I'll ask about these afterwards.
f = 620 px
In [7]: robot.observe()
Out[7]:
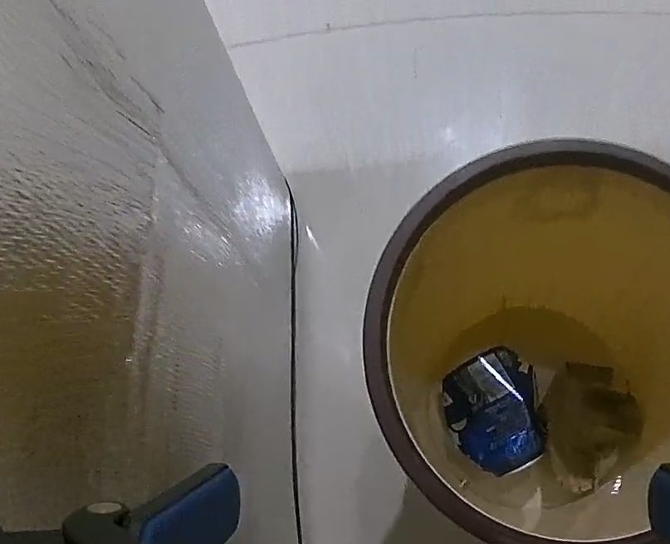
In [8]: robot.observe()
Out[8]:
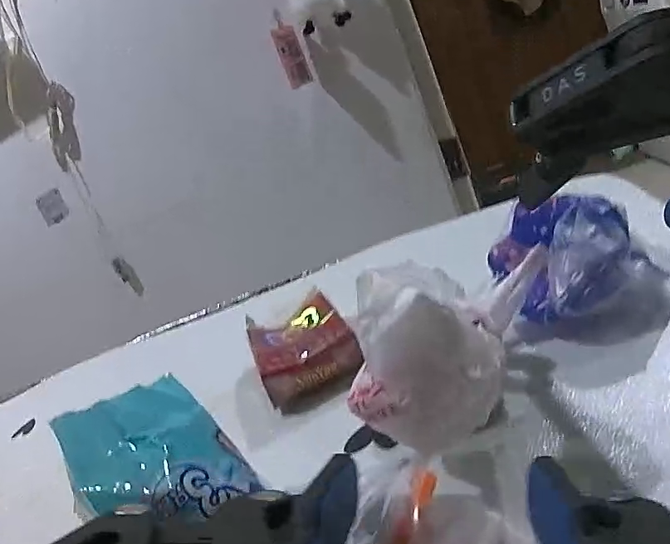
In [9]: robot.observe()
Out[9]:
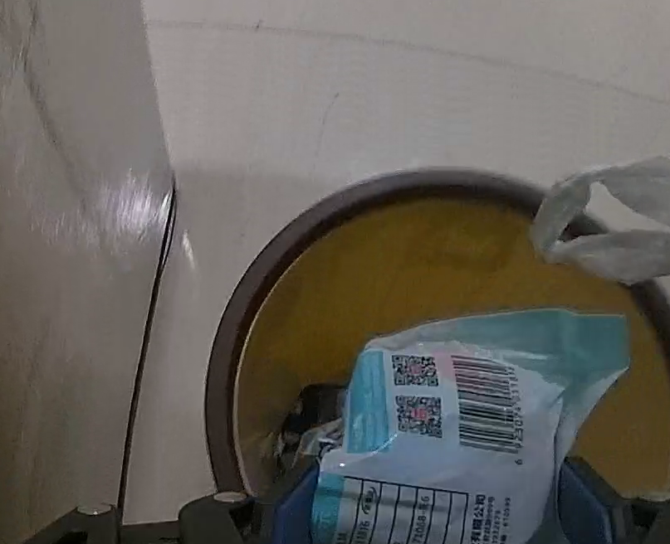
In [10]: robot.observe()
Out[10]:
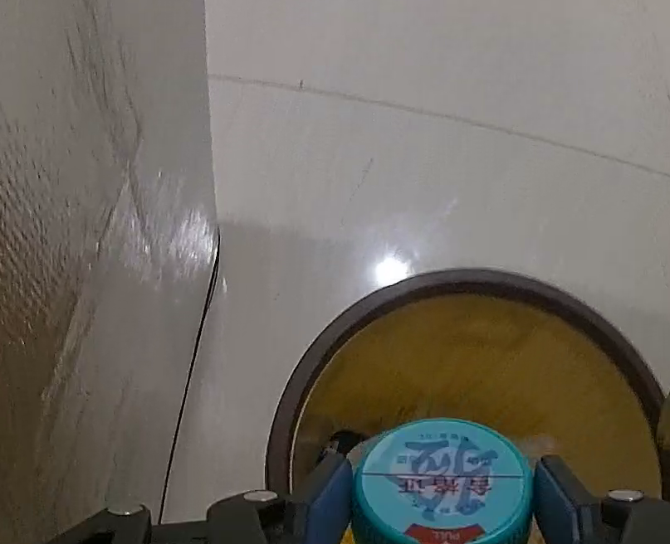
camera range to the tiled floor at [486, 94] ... 0.810 meters
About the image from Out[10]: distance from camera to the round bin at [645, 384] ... 0.351 meters
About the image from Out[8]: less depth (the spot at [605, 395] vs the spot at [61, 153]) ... the spot at [605, 395]
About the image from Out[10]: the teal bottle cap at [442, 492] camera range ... 0.134 meters
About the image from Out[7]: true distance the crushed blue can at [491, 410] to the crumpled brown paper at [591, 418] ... 0.110 meters
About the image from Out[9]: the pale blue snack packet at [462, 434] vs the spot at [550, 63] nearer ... the pale blue snack packet at [462, 434]
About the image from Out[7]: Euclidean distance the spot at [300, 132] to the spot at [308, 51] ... 0.125 meters
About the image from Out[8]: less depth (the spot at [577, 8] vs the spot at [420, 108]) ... the spot at [420, 108]
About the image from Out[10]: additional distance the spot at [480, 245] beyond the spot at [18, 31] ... 0.551 meters
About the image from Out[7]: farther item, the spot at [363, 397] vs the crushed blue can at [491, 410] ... the spot at [363, 397]
